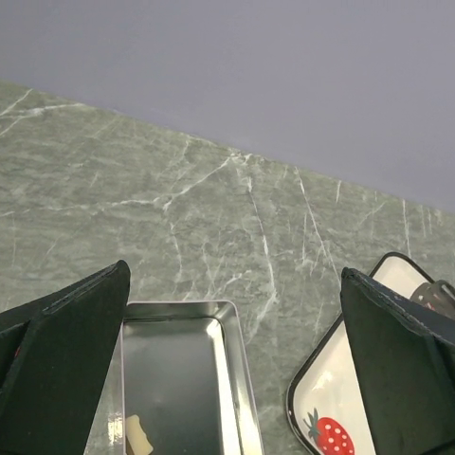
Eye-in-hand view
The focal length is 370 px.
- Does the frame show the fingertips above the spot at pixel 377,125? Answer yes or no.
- No.
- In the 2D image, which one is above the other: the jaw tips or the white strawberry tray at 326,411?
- In the 2D image, the jaw tips are above the white strawberry tray at 326,411.
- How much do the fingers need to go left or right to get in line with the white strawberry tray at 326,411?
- Roughly 0.092 m to the right.
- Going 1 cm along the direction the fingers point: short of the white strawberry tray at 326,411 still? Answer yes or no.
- yes
